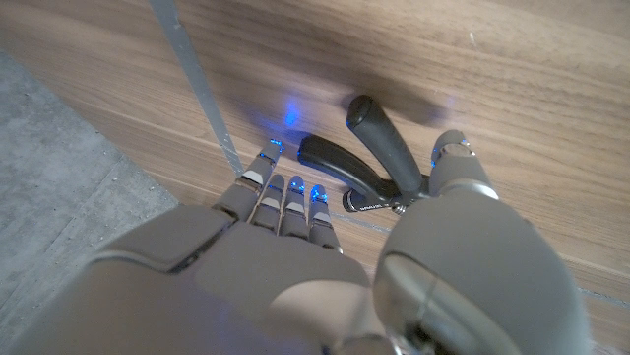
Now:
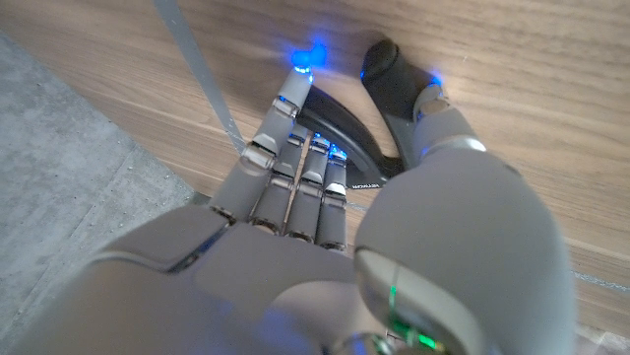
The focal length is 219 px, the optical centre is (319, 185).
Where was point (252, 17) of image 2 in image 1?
[257, 48]
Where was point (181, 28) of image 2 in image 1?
[188, 52]
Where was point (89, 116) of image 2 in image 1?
[75, 127]
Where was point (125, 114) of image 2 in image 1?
[116, 126]
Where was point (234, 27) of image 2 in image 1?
[239, 55]
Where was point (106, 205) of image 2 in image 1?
[87, 218]
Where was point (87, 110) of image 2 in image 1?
[74, 121]
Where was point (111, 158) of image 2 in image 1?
[96, 169]
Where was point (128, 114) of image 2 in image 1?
[119, 126]
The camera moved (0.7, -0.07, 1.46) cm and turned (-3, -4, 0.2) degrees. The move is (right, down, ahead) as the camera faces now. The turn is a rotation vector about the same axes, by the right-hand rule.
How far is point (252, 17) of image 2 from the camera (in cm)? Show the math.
Same point in image 1: (257, 48)
Lens distortion: small, but non-square pixels can throw off triangulation
Estimated depth ≈ 12.0 cm
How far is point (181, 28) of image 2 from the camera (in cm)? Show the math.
Same point in image 1: (188, 52)
Lens distortion: small, but non-square pixels can throw off triangulation
Estimated depth ≈ 14.2 cm
